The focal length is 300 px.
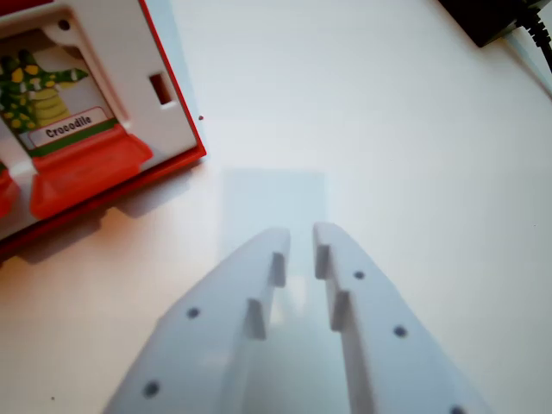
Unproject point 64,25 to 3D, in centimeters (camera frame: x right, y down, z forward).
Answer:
(-5.6, -4.5, 7.7)

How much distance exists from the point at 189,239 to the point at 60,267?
0.129 feet

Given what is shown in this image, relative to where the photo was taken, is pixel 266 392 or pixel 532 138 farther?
pixel 532 138

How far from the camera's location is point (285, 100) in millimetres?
133

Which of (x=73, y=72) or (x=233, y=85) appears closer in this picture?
(x=73, y=72)

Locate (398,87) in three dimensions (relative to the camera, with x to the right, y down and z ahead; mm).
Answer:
(60, -56, 151)

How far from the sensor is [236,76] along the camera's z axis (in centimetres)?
13.0

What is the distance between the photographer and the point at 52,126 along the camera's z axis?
8.6 cm

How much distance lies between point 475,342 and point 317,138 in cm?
10.5

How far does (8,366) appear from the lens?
0.273ft

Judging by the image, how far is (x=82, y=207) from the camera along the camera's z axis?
0.094 meters

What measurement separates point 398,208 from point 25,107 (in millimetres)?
133

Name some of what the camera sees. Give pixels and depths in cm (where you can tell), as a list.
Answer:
- white tabletop (388, 129): 14.2 cm
- red-framed game board (177, 159): 10.5 cm
- cable (537, 29)
- red holder (86, 168): 8.0 cm

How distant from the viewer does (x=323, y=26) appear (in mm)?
150

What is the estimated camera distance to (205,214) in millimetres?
110

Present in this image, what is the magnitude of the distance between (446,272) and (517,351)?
0.043 meters

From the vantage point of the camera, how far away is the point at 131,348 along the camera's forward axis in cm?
9.2

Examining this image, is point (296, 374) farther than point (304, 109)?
No
